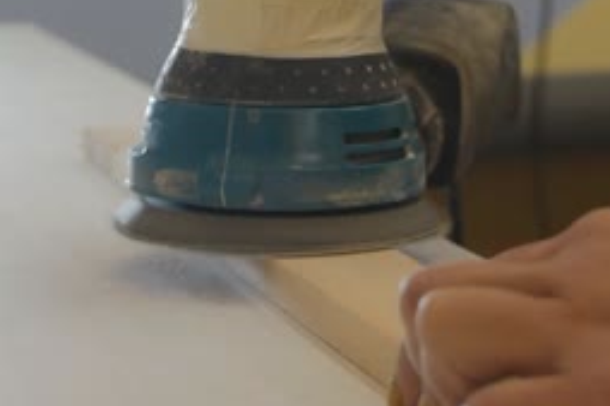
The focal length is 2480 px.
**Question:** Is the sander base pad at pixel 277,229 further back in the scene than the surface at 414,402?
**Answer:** yep

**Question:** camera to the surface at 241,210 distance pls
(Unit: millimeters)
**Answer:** around 930mm

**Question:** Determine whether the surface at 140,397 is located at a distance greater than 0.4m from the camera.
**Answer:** yep

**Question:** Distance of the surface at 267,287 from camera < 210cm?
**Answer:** yep

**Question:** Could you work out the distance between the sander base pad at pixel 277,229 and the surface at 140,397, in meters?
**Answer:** around 0.152m

